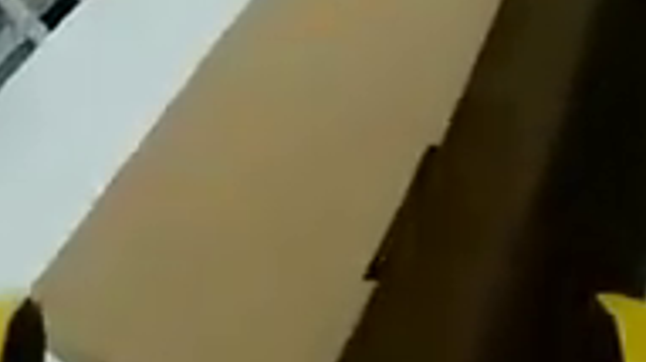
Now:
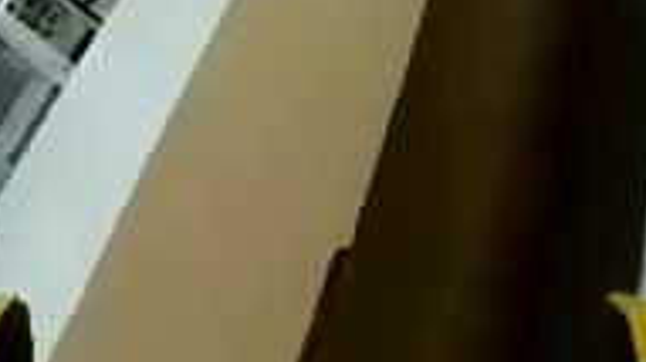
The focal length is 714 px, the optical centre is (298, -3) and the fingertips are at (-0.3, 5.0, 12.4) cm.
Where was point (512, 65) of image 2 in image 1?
[567, 49]
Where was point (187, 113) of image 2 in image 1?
[224, 60]
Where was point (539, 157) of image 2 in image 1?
[575, 142]
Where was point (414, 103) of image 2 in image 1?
[486, 67]
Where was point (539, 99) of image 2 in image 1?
[581, 88]
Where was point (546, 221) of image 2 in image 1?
[572, 205]
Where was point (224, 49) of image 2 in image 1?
[274, 2]
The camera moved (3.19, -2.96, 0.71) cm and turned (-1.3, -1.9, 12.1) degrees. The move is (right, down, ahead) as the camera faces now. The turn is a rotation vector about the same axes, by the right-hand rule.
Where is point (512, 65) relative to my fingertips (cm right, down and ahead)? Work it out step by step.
In image 1: (567, 49)
Lens distortion: large, but it mostly cancels out here
Corrected for the turn = (567, 49) rotated by (1.3, 1.9, -12.1) degrees = (597, -27)
Disparity in y = -27 - 65 = -92 px
Pixels from centre = -27 - (-3) = -24 px
Depth = (focal length × move down - pixels from centre × move ahead) / disparity = (714 × (-2.96) - (-24) × 0.71) / (-92) = (-2113.44 - (-17.04)) / (-92) = -2096.4 / (-92) = 22.8 cm
Right of the camera ≈ 7.0 cm
Down from the camera ≈ 2.2 cm
Offset = (right, down, depth) - fingertips = (7.0, 2.2, 22.8) - (-0.3, 5.0, 12.4) = (7.3, -2.8, 10.4) cm
Would closing now pinch that exact spot? no
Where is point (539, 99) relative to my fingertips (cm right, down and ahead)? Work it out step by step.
In image 1: (581, 88)
Lens distortion: large, but it mostly cancels out here
Corrected for the turn = (581, 88) rotated by (1.3, 1.9, -12.1) degrees = (619, 8)
Disparity in y = 8 - 99 = -91 px
Pixels from centre = 8 - (-3) = 11 px
Depth = (focal length × move down - pixels from centre × move ahead) / disparity = (714 × (-2.96) - 11 × 0.71) / (-91) = (-2113.44 - 7.81) / (-91) = -2121.25 / (-91) = 23.3 cm
Right of the camera ≈ 8.3 cm
Down from the camera ≈ 3.5 cm
Offset = (right, down, depth) - fingertips = (8.3, 3.5, 23.3) - (-0.3, 5.0, 12.4) = (8.6, -1.5, 10.9) cm
Would closing now pinch that exact spot? no
